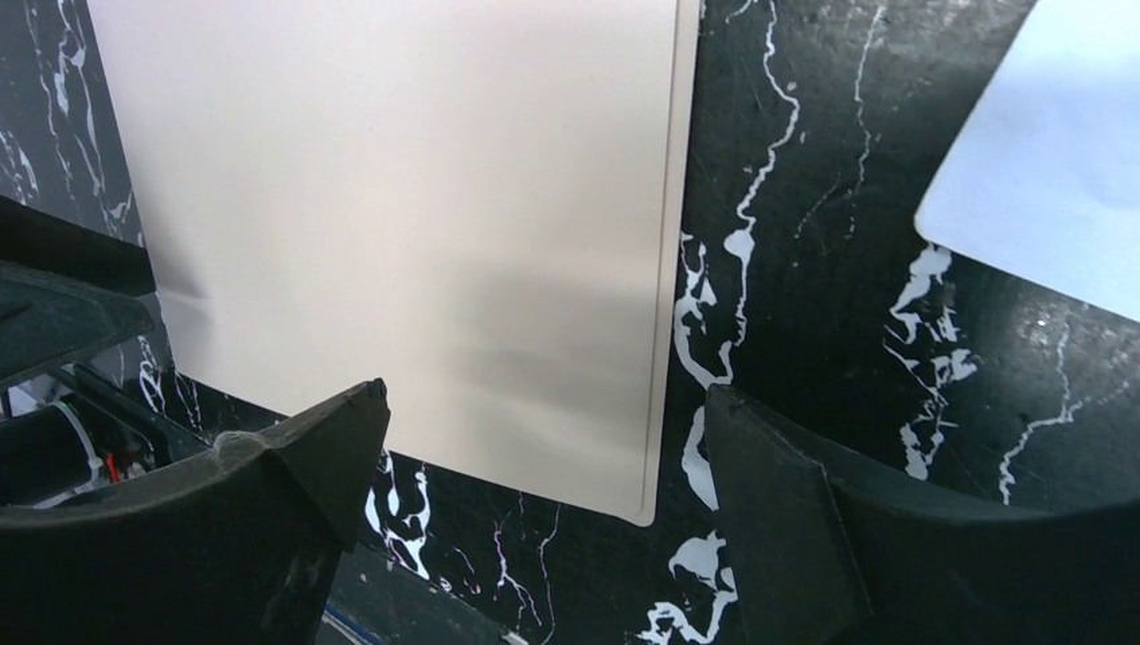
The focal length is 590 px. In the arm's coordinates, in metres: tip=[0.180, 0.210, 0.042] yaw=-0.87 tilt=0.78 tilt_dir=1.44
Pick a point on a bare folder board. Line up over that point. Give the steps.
Bare folder board: at (405, 160)
Going straight down, the gripper lands at: (598, 361)
Gap right in the image ≈ -0.071 m
Gap up in the image ≈ 0.056 m
Image right, in the arm's axes = (cos(yaw), sin(yaw)) = (cos(-0.87), sin(-0.87)) = (0.645, -0.764)
Image up, in the arm's axes = (-sin(yaw), cos(yaw)) = (0.764, 0.645)
Move = gap right × image right + gap up × image up = -0.071 × (0.645, -0.764) + 0.056 × (0.764, 0.645) = (-0.003, 0.090) m
Target = tip + move = (0.180, 0.210) + (-0.003, 0.090) = (0.177, 0.300) m
Length of the move = √((-0.003)² + 0.090²) = 0.090 m
Already lined up (within 0.02 m)? 0.090 ≥ 0.02, so no
